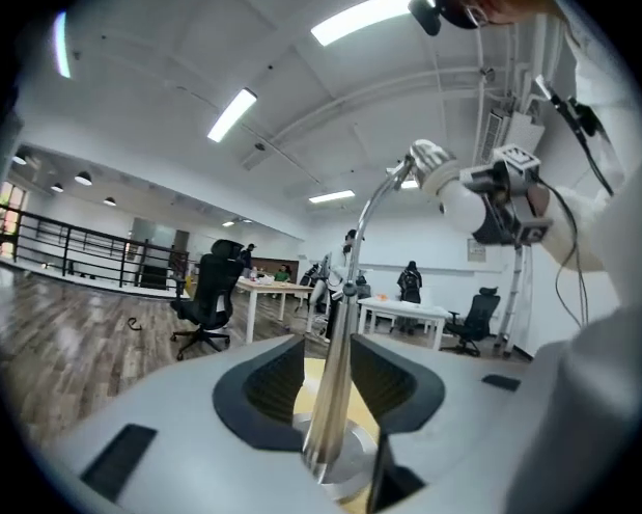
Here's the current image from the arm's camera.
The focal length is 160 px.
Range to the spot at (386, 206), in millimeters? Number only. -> 4166
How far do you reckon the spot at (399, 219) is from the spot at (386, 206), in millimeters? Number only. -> 568
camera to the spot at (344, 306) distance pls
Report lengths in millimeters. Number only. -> 149
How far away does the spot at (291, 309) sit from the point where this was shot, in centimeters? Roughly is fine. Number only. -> 394
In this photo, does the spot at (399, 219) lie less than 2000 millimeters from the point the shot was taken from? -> no
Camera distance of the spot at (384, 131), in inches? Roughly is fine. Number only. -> 86
